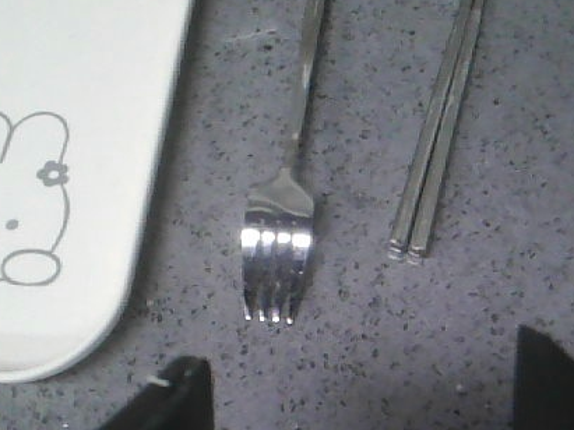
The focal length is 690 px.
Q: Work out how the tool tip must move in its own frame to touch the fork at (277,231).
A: 31mm left, 20mm down, 128mm forward.
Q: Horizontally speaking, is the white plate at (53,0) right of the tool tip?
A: No.
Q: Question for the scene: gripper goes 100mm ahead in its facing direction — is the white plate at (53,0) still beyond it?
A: Yes.
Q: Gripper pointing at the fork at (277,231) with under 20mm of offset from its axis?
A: No.
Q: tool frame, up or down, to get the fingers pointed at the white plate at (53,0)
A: Up.
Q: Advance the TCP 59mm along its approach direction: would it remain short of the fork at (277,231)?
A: Yes.
